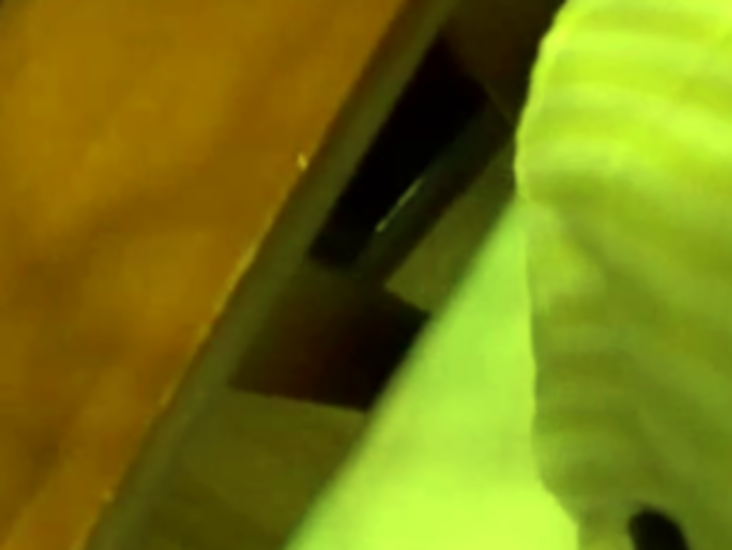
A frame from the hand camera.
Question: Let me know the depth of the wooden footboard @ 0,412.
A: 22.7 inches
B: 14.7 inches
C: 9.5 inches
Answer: C

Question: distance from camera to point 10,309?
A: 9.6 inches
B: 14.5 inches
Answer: A

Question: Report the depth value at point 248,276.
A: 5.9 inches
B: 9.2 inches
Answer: B

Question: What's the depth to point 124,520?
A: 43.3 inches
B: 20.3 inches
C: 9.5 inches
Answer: C

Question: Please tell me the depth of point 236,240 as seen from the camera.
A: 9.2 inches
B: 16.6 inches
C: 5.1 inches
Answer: A

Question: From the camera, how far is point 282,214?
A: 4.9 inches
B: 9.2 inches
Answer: B

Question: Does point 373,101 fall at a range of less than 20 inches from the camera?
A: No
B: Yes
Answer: B

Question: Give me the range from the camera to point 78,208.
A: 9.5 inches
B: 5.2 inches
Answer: A

